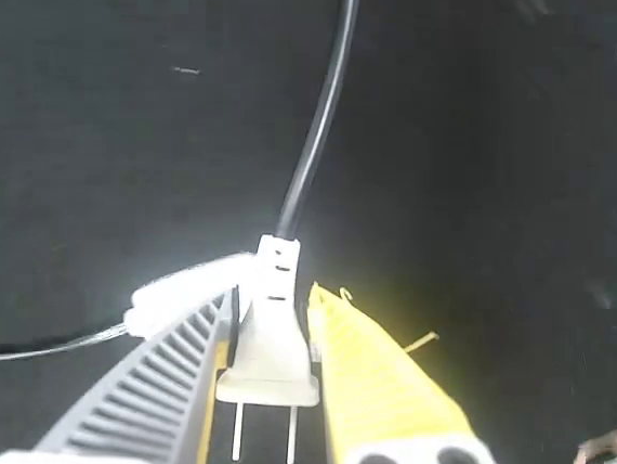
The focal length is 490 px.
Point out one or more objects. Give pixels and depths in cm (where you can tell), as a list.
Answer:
- prongs [292,437]
- white two-prong plug [272,353]: 12.1 cm
- black cable [320,120]

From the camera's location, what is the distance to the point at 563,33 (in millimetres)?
218

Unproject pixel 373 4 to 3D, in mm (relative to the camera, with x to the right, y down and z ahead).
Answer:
(28, -97, 212)

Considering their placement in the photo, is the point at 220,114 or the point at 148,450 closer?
the point at 148,450

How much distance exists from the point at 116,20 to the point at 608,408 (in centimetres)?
27.7

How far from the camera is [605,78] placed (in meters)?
0.220

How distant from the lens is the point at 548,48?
21.8 cm

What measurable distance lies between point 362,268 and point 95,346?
12.0cm

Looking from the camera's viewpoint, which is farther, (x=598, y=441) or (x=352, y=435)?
(x=598, y=441)

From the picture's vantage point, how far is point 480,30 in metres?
0.215

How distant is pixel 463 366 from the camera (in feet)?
0.734

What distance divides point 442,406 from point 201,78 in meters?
0.170

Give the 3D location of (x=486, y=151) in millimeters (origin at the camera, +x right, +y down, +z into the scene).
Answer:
(78, -35, 219)

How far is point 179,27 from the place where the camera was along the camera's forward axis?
207 millimetres

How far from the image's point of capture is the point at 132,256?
8.27 inches

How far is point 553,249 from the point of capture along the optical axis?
223 mm

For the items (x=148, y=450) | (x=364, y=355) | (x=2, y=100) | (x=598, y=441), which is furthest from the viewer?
(x=598, y=441)

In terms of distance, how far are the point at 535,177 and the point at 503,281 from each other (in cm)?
4.8
